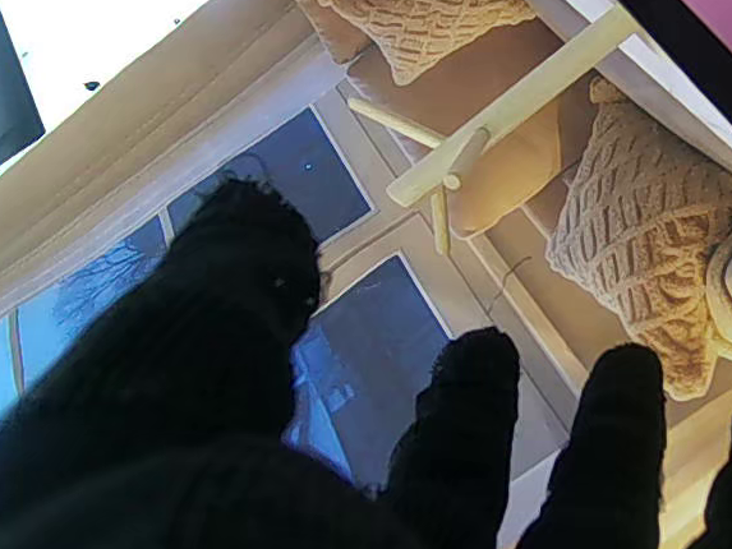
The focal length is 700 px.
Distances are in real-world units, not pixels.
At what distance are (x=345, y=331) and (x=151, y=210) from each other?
353 mm

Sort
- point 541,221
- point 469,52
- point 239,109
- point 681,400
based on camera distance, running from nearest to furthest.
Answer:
1. point 681,400
2. point 541,221
3. point 469,52
4. point 239,109

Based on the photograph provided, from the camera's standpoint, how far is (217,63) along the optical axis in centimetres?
97.5

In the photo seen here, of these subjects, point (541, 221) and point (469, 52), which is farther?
point (469, 52)

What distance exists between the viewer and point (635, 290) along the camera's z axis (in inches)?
21.11

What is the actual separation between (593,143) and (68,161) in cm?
69.3

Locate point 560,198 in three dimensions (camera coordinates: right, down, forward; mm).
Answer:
(176, -69, 610)

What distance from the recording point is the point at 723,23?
198mm

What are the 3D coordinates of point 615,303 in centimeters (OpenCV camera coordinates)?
(20.1, 2.4, 53.9)

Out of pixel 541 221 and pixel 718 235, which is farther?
pixel 541 221

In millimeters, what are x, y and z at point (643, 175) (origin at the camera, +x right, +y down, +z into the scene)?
(243, -87, 576)

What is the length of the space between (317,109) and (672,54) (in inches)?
26.51

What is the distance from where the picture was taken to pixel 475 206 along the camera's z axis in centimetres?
65.5

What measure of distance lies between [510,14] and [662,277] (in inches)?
15.01

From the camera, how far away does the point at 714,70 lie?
199 mm

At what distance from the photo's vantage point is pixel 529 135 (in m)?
0.661

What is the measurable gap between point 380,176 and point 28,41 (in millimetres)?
4324

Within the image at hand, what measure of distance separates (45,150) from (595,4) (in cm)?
76.0

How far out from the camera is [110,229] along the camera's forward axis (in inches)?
36.25

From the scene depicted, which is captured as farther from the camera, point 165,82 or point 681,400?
point 165,82

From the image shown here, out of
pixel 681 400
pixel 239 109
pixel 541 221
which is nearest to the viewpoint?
pixel 681 400

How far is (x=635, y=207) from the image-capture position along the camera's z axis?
0.567m

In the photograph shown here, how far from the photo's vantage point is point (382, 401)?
2.004 feet
